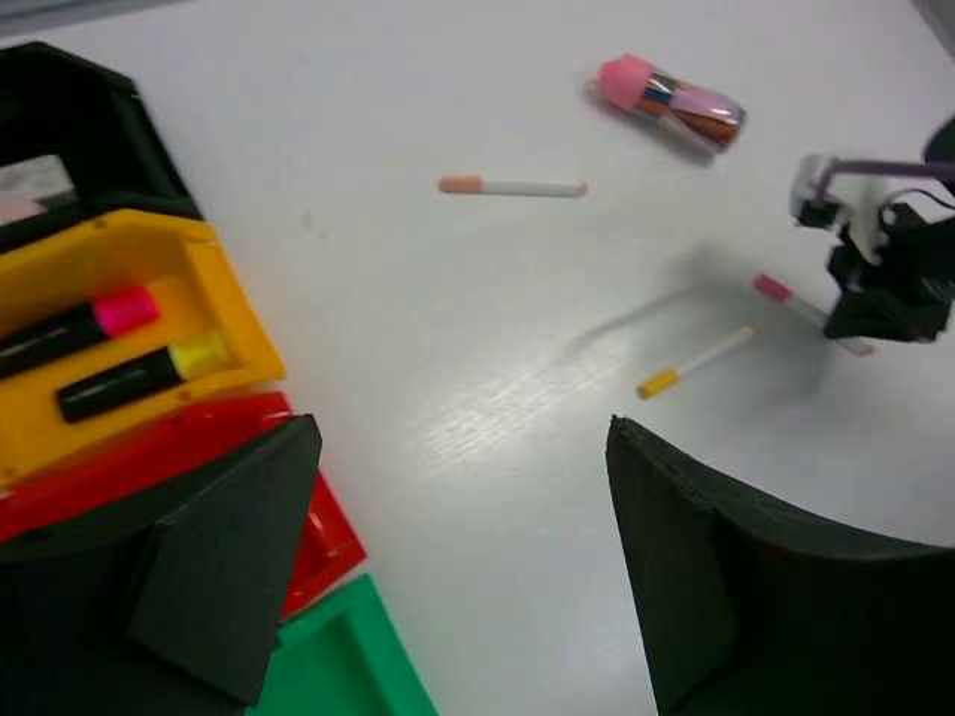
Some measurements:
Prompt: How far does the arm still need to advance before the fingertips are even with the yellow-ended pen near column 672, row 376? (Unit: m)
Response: 0.206 metres

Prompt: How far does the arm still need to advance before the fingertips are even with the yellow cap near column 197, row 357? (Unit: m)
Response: 0.167 metres

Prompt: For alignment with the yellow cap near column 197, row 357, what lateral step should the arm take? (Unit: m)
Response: left 0.179 metres

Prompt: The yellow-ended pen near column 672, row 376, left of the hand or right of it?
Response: right

